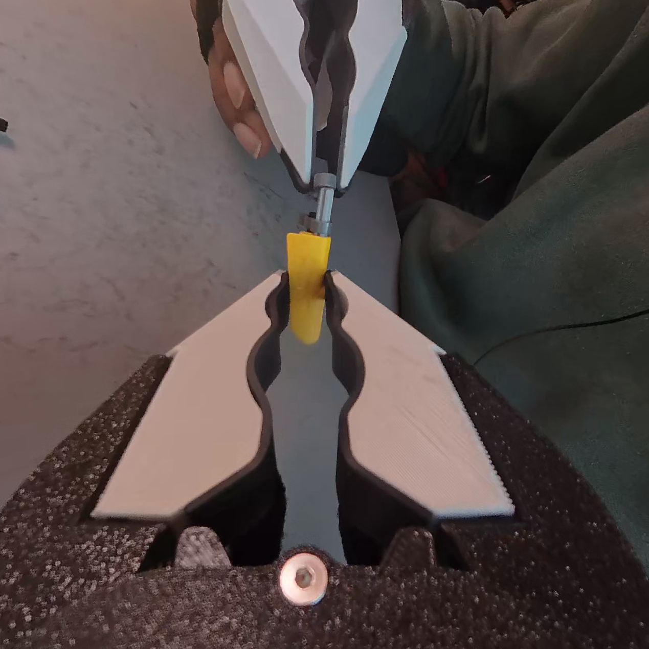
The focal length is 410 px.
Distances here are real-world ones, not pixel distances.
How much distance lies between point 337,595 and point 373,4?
17.2 cm

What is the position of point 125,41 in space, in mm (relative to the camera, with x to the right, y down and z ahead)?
(-108, -154, 217)

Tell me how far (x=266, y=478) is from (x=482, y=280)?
0.708 ft

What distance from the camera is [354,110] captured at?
0.135m

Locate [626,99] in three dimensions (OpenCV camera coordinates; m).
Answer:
(0.186, -0.140, 0.257)

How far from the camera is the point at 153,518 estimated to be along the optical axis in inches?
2.47

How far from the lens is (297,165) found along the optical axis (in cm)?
13.6

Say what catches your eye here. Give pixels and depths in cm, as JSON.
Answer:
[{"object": "short grey pin", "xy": [323, 201], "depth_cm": 13.8}, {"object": "grey tabletop", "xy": [90, 305], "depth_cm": 14.6}]

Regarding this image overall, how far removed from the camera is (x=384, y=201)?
341mm

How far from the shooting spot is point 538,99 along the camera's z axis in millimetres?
309

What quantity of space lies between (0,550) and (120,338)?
0.098 metres

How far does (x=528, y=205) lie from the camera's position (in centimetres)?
24.9

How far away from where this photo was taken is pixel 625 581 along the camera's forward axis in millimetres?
57

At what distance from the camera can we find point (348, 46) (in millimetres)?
137
